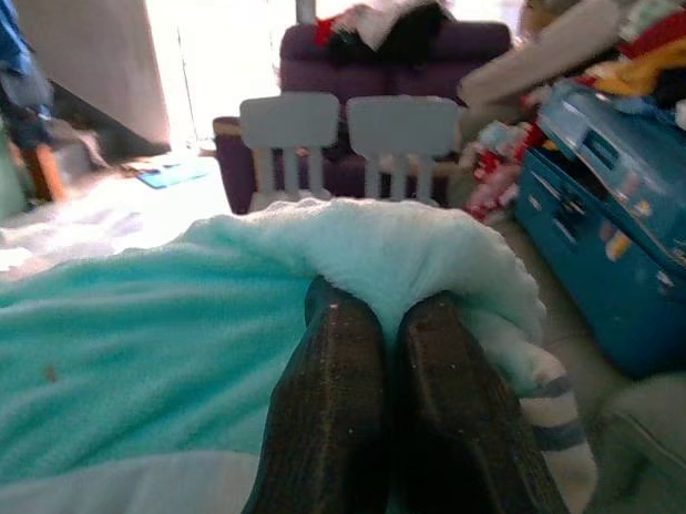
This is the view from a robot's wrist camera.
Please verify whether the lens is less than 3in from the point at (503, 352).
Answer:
No.
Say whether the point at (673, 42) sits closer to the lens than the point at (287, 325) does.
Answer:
No.
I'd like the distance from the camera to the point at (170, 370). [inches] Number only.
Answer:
4.2
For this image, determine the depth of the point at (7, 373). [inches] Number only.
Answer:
4.3
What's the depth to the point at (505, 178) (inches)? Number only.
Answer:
46.9
